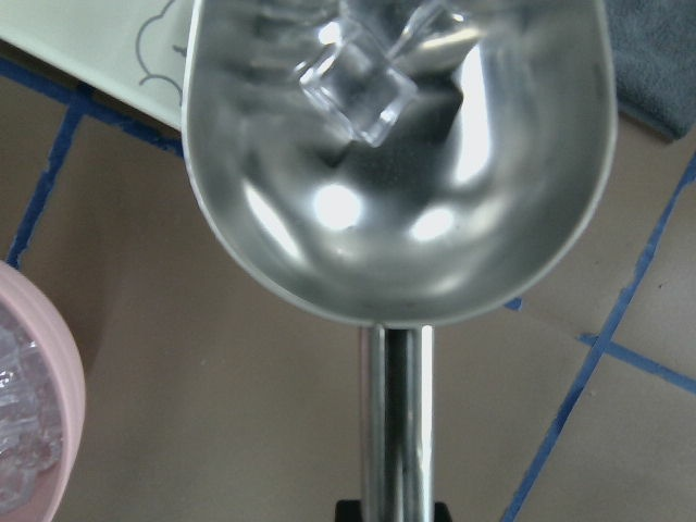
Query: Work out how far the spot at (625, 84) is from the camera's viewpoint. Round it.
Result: 33 centimetres, roughly.
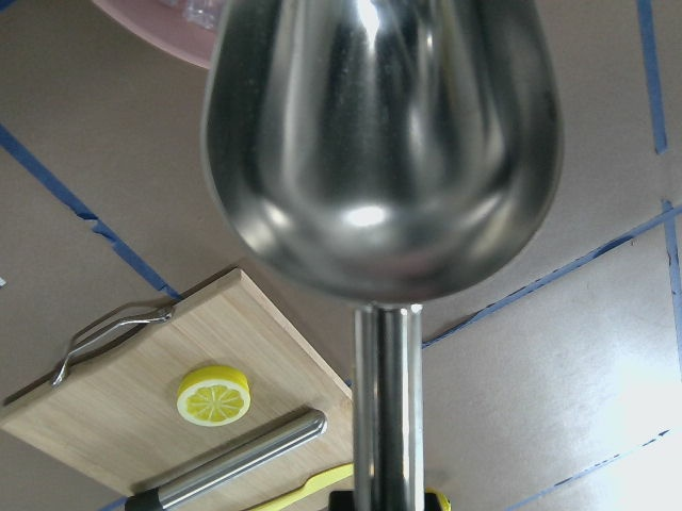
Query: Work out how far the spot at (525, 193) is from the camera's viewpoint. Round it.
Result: 12 centimetres, roughly.
